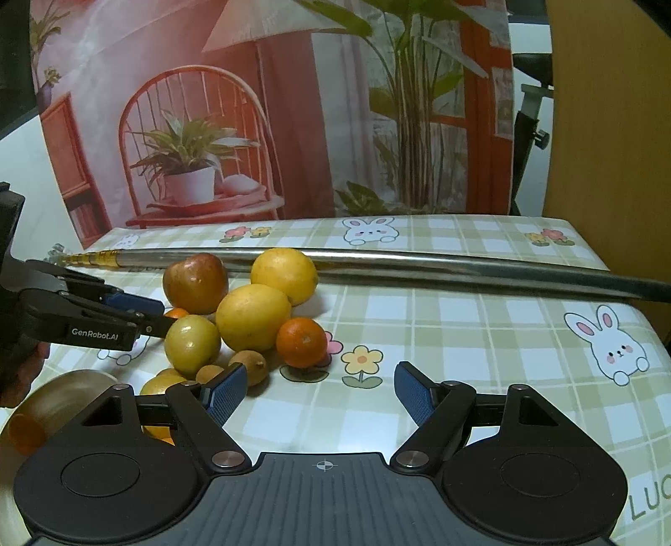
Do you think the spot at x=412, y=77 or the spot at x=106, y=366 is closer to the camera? spot at x=106, y=366
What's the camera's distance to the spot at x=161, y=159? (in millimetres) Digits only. 628
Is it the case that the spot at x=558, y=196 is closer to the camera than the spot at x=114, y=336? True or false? False
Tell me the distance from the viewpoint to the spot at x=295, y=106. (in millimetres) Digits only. 536
